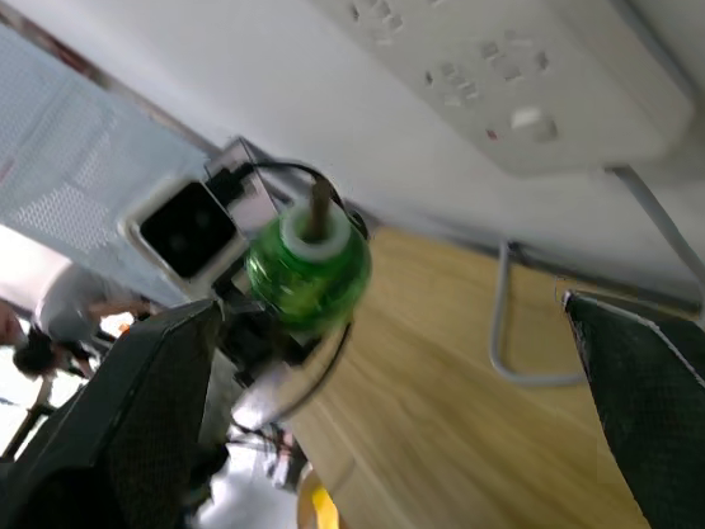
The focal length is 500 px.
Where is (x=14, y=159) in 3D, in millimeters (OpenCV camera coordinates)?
(-766, -239, 1109)

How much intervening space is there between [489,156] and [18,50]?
119.6 cm

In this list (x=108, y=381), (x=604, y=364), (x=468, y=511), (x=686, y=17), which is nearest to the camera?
(x=108, y=381)

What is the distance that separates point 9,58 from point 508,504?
1258 mm

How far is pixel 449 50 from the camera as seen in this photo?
18.9 centimetres

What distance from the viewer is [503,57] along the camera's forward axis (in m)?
0.176

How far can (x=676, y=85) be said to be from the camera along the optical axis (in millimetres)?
165

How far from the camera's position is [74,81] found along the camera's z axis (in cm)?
110.3

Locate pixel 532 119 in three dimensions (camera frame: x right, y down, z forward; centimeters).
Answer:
(7.4, -5.9, 20.2)

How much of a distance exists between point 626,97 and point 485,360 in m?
0.309

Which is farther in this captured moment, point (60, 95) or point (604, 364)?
point (60, 95)

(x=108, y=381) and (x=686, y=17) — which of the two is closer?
(x=108, y=381)

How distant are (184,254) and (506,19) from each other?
0.176m

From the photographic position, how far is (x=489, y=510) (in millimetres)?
364

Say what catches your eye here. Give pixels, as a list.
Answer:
- bottle (308, 270)

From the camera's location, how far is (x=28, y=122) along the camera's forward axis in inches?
43.15

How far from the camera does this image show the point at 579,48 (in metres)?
0.156

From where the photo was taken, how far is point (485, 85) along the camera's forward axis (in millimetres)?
198
